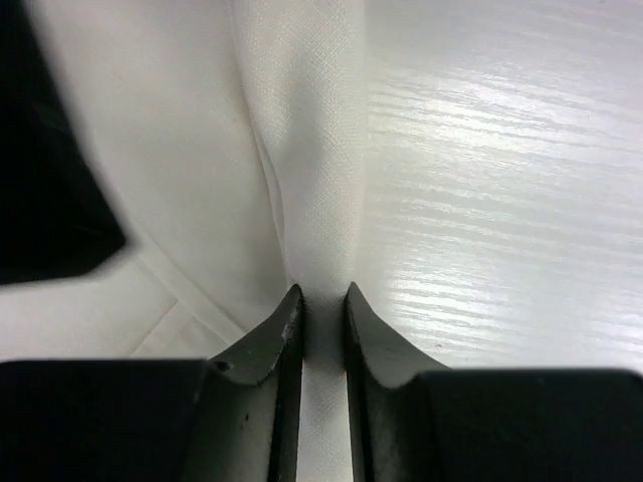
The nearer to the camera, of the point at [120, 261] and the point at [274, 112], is the point at [274, 112].
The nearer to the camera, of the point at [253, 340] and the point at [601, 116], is the point at [253, 340].
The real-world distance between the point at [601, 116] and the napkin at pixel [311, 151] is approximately 10.3 centimetres.
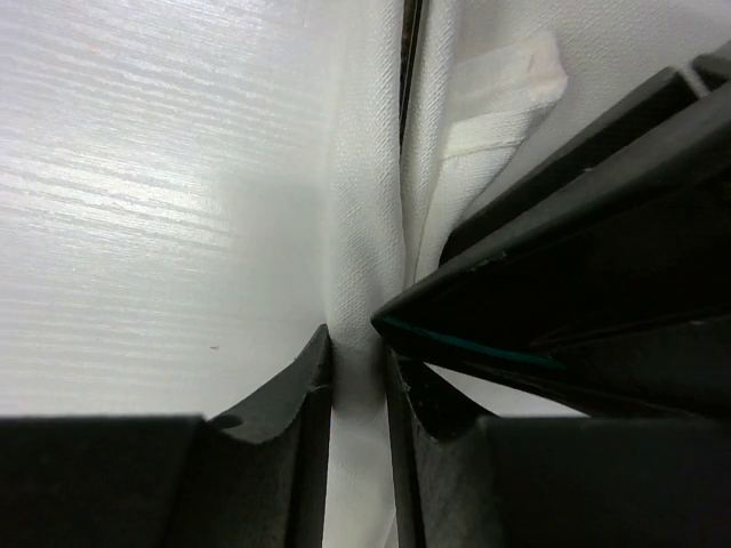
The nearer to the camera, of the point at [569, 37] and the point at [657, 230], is the point at [657, 230].
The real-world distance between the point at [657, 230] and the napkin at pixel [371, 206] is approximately 7.2 centimetres.
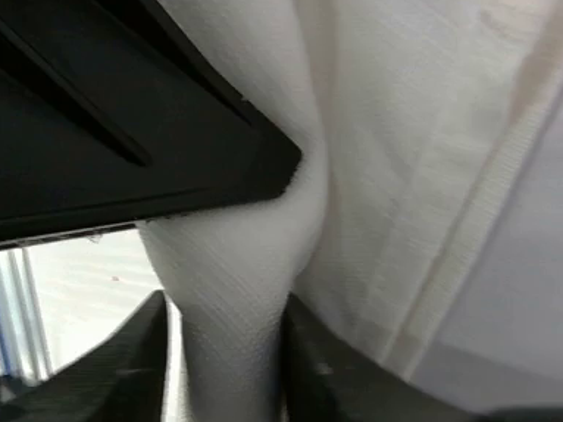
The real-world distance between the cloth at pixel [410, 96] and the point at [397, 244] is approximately 3.1 centimetres.
